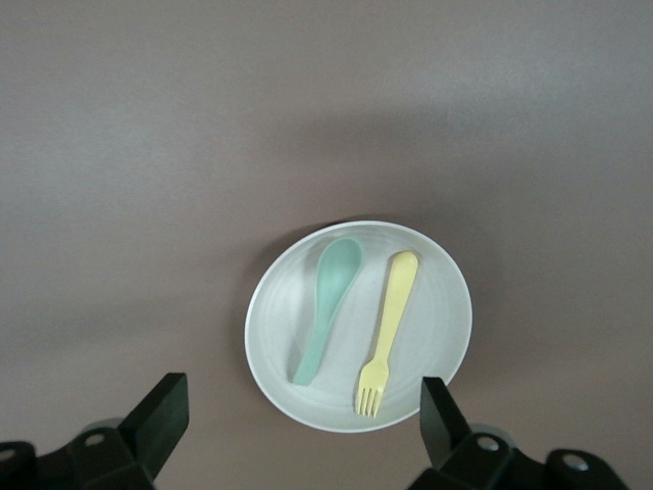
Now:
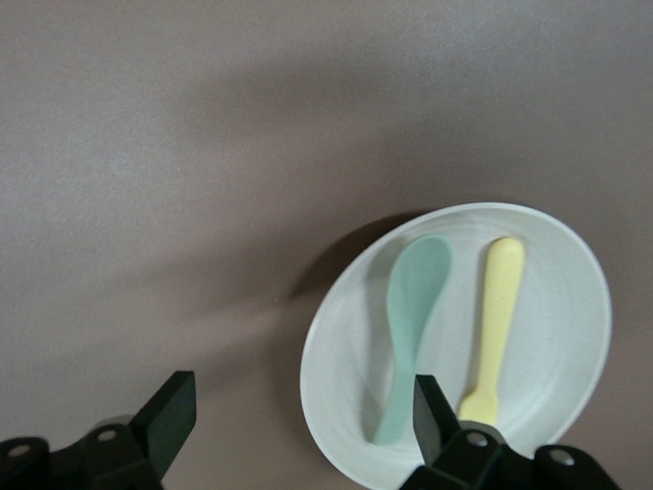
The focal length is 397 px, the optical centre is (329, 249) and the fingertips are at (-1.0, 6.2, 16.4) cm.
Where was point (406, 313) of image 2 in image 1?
[326, 291]
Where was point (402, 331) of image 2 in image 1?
[322, 302]
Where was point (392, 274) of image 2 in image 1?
[319, 259]
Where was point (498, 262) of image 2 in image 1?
[398, 267]
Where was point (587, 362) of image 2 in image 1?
[455, 354]
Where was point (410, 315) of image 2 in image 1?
[329, 293]
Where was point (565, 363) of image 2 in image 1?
[442, 353]
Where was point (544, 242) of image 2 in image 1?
[433, 260]
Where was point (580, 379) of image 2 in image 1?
[449, 365]
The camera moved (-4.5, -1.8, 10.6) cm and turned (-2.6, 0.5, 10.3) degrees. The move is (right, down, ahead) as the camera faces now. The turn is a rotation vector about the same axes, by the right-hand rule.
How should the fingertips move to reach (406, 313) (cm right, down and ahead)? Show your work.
Match in image 1: (326, 291)
Lens distortion: small
Without the rotation = (326, 291) rotated by (2.6, -0.5, -10.3) degrees = (328, 273)
Disparity in x = 328 - 406 = -78 px
Pixels from centre = 328 - 329 = -1 px
Depth = (focal length · move right - pixels from centre · move ahead) / disparity = (397 · (-4.5) - (-1) · 10.6) / (-78) = (-1786.5 - (-10.6)) / (-78) = -1775.9 / (-78) = 22.8 cm
Right of the camera = (x - centre x) · depth / focal length = (406 - 329) · 22.8 / 397 = 4.4 cm
Down from the camera = (y - centre y) · depth / focal length = (313 - 249) · 22.8 / 397 = 3.7 cm
Offset = (right, down, depth) - fingertips = (4.4, 3.7, 22.8) - (-1.0, 6.2, 16.4) = (5.4, -2.5, 6.4) cm
Between the fingers? no
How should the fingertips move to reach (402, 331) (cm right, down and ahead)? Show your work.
Match in image 1: (322, 302)
Lens distortion: small
Without the rotation = (322, 302) rotated by (2.6, -0.5, -10.3) degrees = (327, 285)
Disparity in x = 327 - 402 = -75 px
Pixels from centre = 327 - 329 = -2 px
Depth = (focal length · move right - pixels from centre · move ahead) / disparity = (397 · (-4.5) - (-2) · 10.6) / (-75) = (-1786.5 - (-21.2)) / (-75) = -1765.3 / (-75) = 23.5 cm
Right of the camera = (x - centre x) · depth / focal length = (402 - 329) · 23.5 / 397 = 4.3 cm
Down from the camera = (y - centre y) · depth / focal length = (331 - 249) · 23.5 / 397 = 4.9 cm
Offset = (right, down, depth) - fingertips = (4.3, 4.9, 23.5) - (-1.0, 6.2, 16.4) = (5.3, -1.3, 7.1) cm
Between the fingers? no
